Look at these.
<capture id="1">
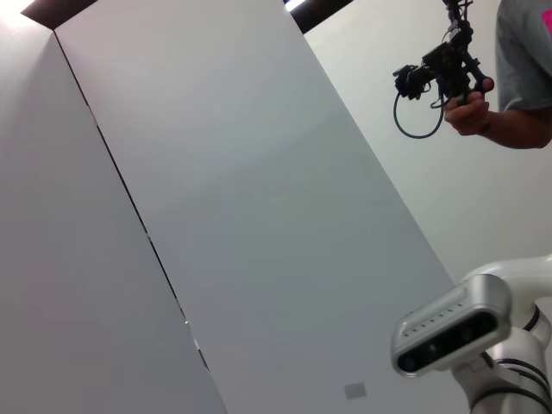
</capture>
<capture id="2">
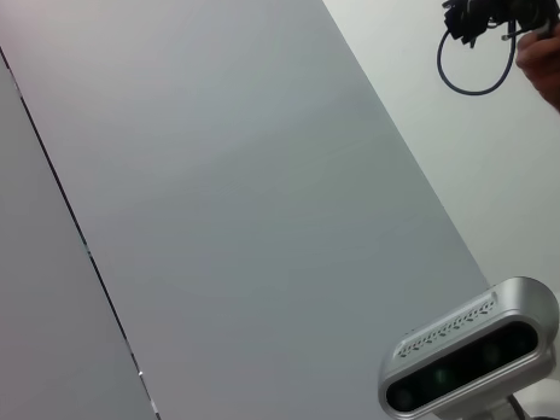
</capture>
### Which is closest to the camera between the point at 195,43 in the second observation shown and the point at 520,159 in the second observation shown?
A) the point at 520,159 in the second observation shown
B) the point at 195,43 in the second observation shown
B

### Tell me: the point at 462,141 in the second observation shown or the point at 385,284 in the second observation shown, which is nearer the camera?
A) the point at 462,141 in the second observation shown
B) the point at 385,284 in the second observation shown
B

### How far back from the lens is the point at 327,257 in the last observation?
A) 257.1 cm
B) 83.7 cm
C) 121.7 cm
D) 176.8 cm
B

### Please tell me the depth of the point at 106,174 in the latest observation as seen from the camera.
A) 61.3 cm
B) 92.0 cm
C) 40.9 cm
B

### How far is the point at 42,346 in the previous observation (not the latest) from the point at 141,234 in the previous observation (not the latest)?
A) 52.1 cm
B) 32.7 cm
B

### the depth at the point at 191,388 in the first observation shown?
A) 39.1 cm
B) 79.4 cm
B

